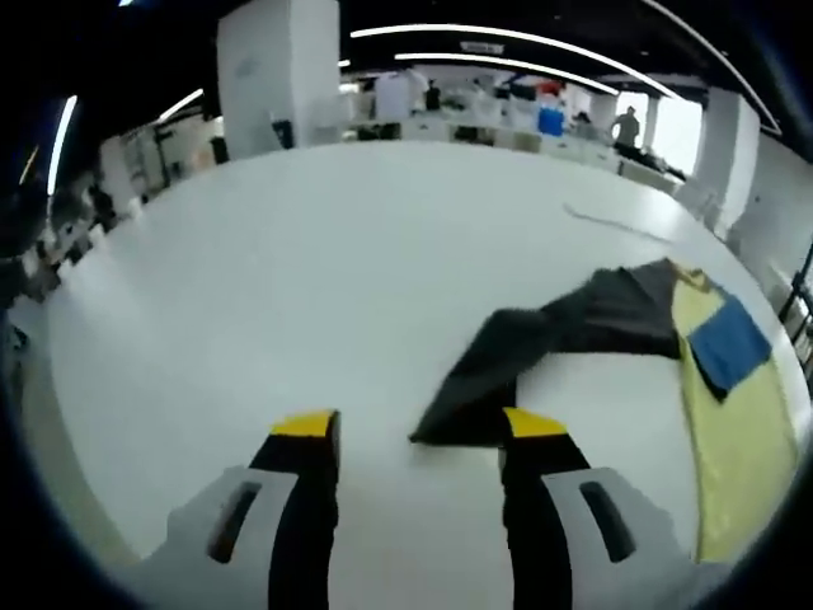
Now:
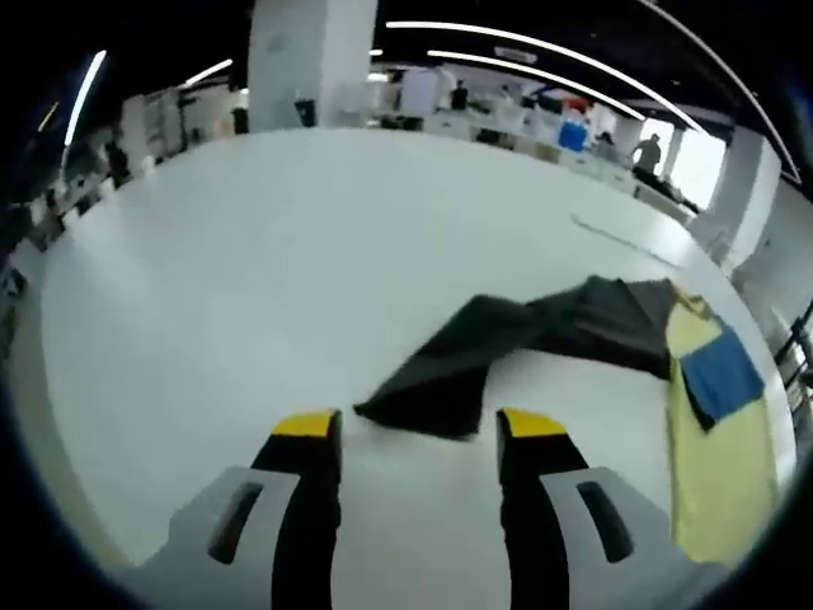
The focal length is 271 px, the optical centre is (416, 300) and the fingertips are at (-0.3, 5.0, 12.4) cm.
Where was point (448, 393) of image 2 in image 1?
[486, 410]
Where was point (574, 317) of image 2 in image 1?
[586, 314]
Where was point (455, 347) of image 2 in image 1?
[484, 364]
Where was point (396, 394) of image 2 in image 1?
[442, 417]
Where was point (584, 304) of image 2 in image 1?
[595, 300]
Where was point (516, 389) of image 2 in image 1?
[538, 393]
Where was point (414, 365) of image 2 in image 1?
[451, 387]
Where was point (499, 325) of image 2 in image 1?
[521, 336]
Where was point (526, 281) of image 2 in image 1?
[533, 284]
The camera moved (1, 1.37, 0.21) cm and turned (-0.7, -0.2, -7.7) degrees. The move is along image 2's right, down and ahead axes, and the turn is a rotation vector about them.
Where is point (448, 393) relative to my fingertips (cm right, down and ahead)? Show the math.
In image 1: (486, 410)
Lens distortion: too large to triangulate
Depth by eye ≈ 14.8 cm
Right of the camera ≈ 1.8 cm
Down from the camera ≈ 5.3 cm
Offset = (right, down, depth) − fingertips = (1.8, 5.3, 14.8) − (-0.3, 5.0, 12.4) = (2.1, 0.3, 2.4) cm
Is that point where the fingertips would close? no
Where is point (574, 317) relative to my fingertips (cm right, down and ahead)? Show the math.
In image 1: (586, 314)
Lens distortion: too large to triangulate
Depth by eye ≈ 19.5 cm
Right of the camera ≈ 13.0 cm
Down from the camera ≈ 1.4 cm
Offset = (right, down, depth) − fingertips = (13.0, 1.4, 19.5) − (-0.3, 5.0, 12.4) = (13.3, -3.6, 7.1) cm
Is that point where the fingertips would close? no
